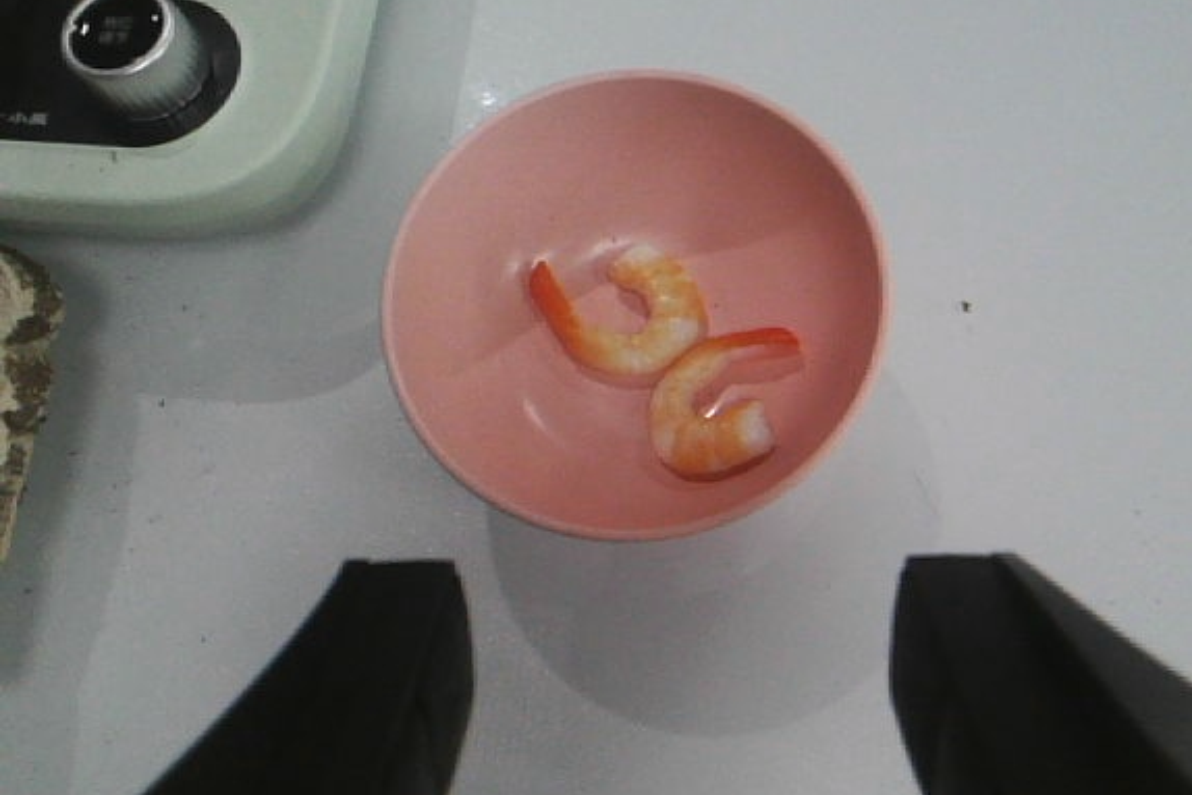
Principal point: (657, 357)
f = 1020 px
### In the camera's frame, with x right, y down, z forward, what is the (x, y, z) position of the shrimp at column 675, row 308 in cm?
0.5, -1.5, 31.7

